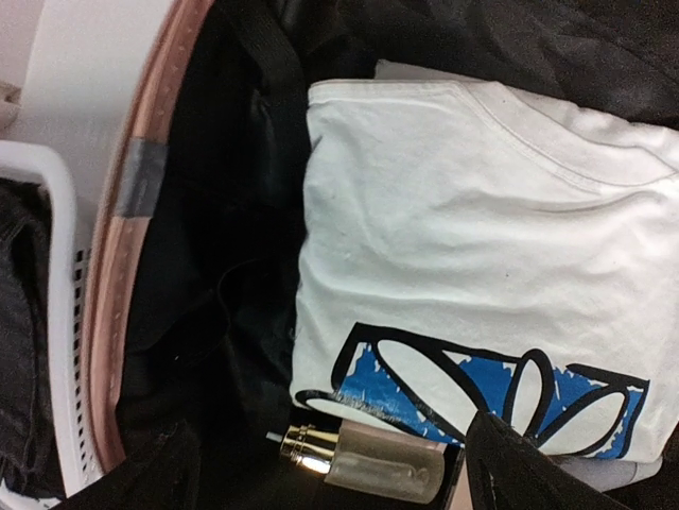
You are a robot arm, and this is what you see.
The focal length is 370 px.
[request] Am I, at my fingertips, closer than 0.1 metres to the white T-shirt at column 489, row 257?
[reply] no
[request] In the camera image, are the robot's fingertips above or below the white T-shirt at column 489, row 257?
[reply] below
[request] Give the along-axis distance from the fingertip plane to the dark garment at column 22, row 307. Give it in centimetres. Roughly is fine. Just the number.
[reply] 6
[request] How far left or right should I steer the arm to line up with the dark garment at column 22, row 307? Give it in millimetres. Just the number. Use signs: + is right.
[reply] -166
